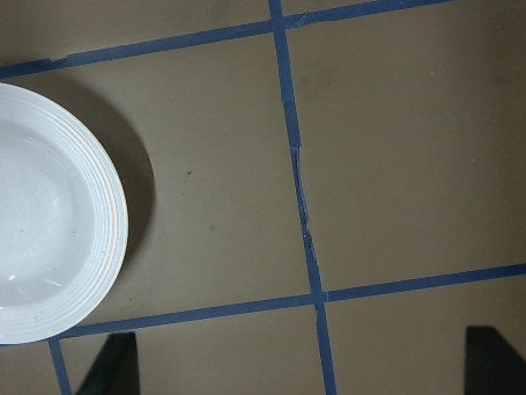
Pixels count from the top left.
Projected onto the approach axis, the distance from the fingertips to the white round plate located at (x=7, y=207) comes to 0.305 m.
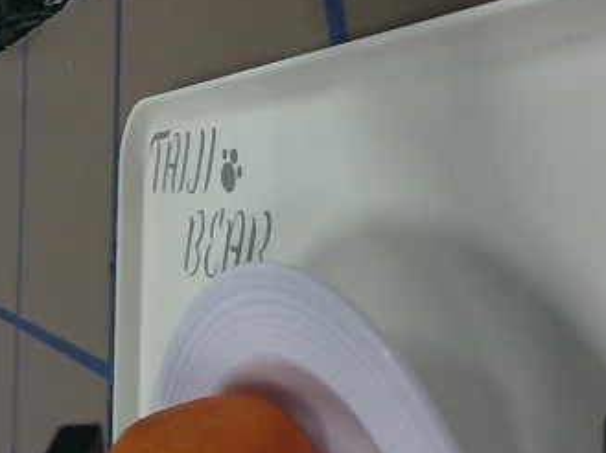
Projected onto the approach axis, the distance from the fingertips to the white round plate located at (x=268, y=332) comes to 0.111 m.
